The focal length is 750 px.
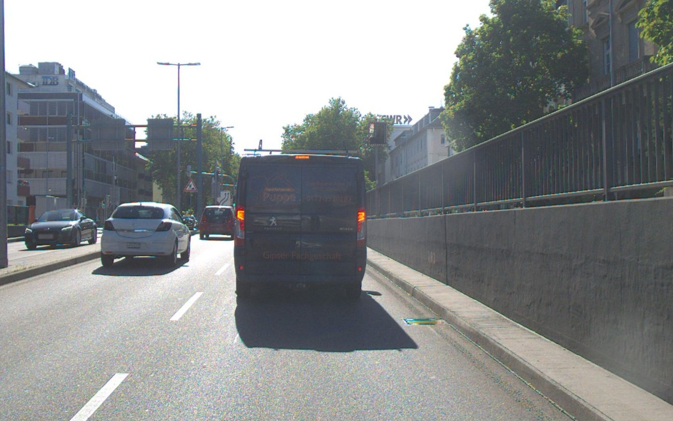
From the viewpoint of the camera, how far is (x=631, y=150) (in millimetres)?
6679

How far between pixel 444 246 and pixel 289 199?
10.4ft

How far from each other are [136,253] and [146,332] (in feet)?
25.5

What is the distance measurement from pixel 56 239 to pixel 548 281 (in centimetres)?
2271

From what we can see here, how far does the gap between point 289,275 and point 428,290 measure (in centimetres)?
222

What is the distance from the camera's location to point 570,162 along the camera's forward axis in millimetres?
8103

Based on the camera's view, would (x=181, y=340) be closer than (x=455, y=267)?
Yes

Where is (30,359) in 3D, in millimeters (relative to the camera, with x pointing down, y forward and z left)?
(1365, 7083, 2938)

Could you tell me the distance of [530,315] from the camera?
842cm

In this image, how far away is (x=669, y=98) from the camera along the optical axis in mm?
6008

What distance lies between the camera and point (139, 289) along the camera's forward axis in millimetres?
12794

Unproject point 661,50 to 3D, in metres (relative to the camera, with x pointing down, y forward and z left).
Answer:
(-3.08, 15.22, -6.53)

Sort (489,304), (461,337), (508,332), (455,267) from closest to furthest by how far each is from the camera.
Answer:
(508,332)
(461,337)
(489,304)
(455,267)

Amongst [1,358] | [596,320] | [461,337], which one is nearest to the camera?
[596,320]

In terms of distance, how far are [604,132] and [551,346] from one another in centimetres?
202

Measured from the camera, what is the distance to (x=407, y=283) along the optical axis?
13248 millimetres

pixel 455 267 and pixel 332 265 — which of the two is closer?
pixel 332 265

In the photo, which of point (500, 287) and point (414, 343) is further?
point (500, 287)

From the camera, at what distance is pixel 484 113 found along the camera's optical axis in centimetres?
4118

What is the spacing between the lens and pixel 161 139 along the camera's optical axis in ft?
163

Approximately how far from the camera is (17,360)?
6.96 metres

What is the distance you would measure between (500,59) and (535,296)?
109ft

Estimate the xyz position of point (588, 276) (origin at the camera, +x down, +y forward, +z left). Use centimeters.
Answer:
(56, 678, -226)
